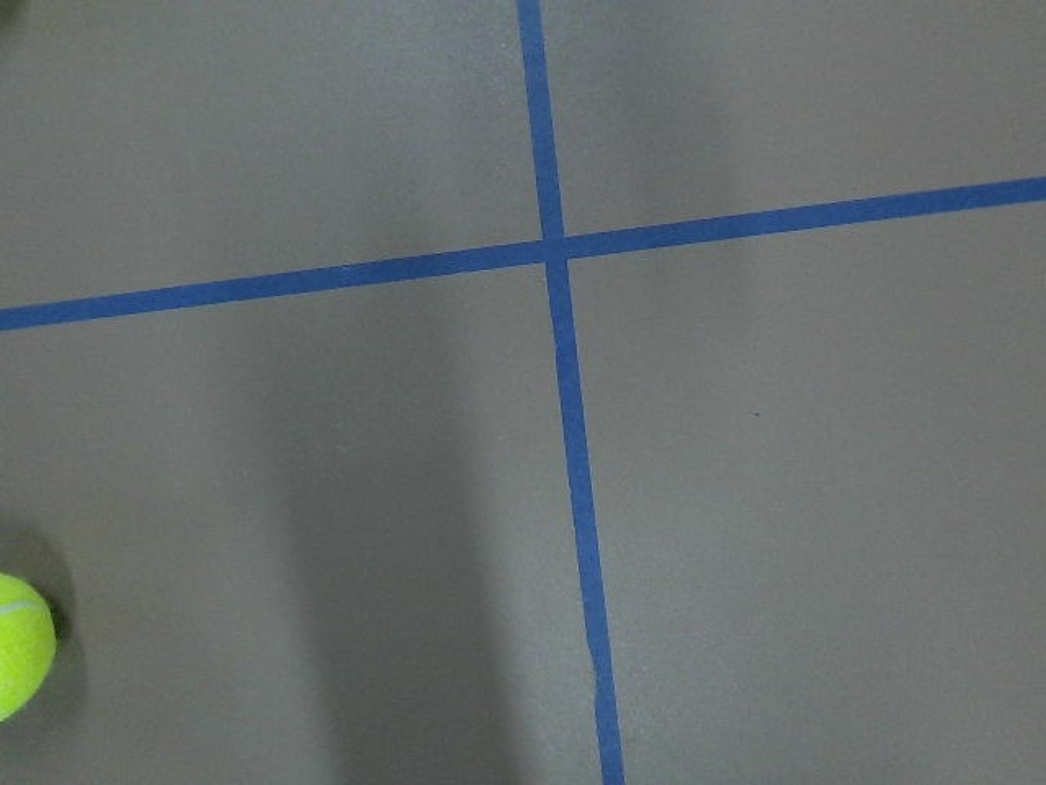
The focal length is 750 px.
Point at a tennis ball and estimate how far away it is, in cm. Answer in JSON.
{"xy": [26, 625], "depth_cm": 32.3}
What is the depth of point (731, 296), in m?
0.337
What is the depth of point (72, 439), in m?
0.356
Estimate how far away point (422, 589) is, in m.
0.350
